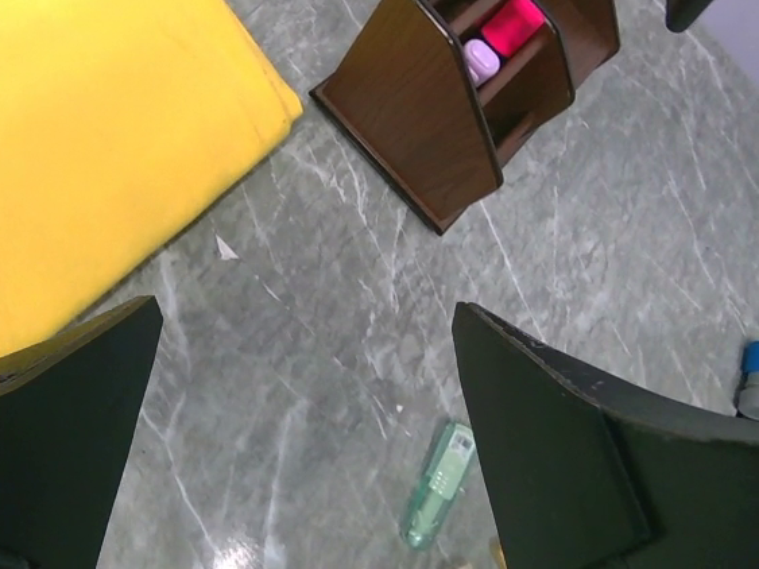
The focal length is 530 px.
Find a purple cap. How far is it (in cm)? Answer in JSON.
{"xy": [481, 60], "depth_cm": 29.5}
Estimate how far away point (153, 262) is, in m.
0.336
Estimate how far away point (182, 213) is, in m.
0.325
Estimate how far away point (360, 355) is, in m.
0.368
